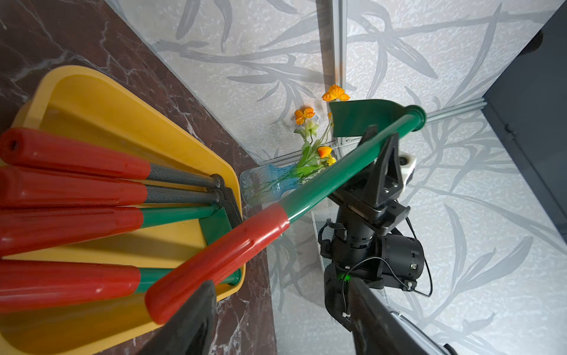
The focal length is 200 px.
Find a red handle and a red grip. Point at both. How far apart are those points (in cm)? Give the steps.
Red handle: pixel (56, 276), depth ≈ 13.1 cm
Red grip: pixel (56, 157), depth ≈ 14.3 cm
Offset in the image plane ≈ 7.6 cm
Depth offset = 14.3 − 13.1 = 1.2 cm
Straight-line distance = √(offset in the image plane² + depth offset²) = √(7.6² + 1.2²) = 7.7 cm
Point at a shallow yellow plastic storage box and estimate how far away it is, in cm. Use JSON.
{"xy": [81, 106], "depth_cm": 23.5}
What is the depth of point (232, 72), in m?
0.529
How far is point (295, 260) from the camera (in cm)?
81.5
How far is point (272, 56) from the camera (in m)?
0.506
